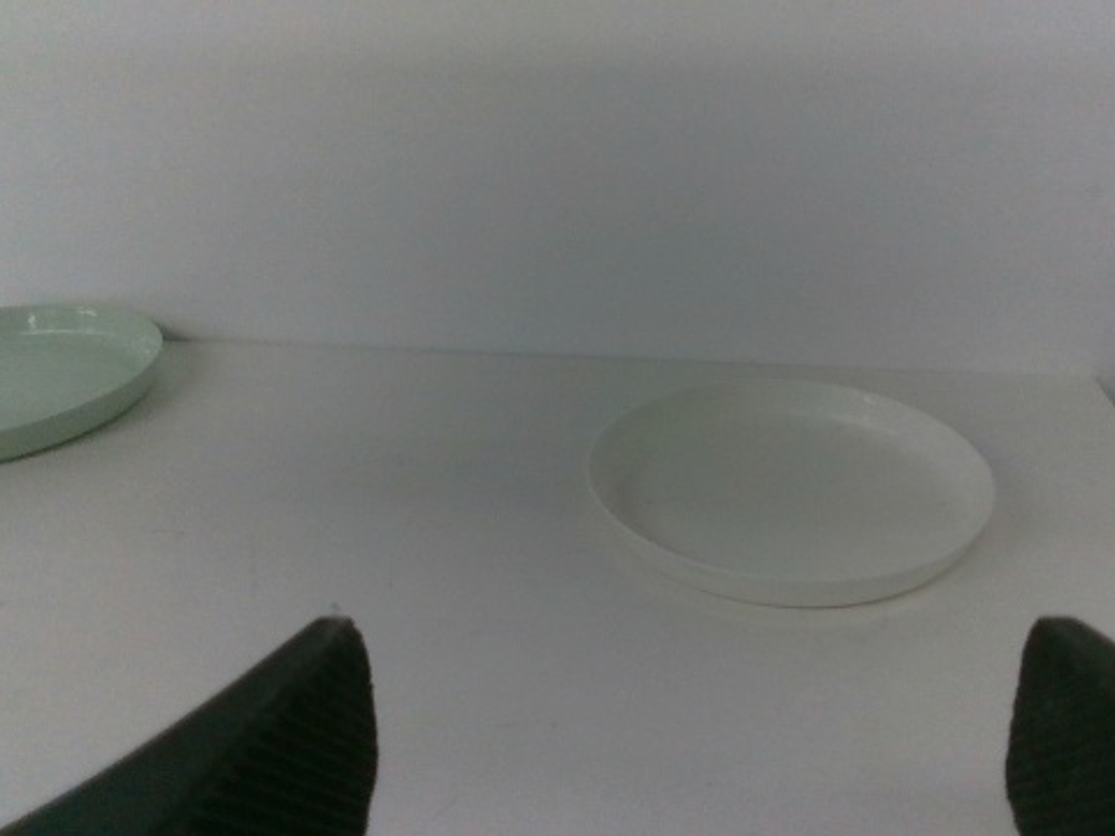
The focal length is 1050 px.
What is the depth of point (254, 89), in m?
0.597
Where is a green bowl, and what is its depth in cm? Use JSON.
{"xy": [1, 384], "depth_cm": 58.7}
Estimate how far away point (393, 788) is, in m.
0.339
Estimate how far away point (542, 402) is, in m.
0.589
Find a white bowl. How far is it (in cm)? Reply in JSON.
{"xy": [790, 488], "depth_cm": 50.4}
